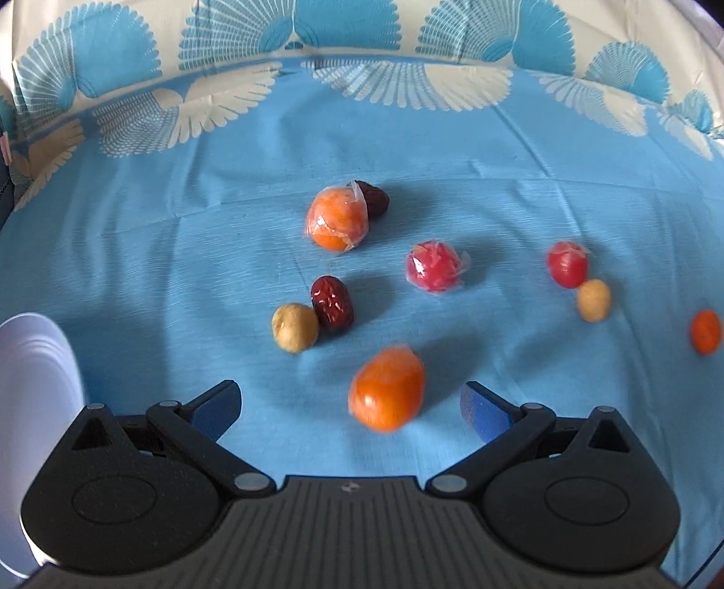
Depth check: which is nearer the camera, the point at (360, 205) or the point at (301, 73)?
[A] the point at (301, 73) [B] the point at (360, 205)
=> B
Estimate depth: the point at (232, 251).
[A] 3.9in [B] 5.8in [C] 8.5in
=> C
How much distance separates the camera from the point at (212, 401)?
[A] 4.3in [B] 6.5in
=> A
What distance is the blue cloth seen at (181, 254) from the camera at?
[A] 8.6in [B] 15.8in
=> A
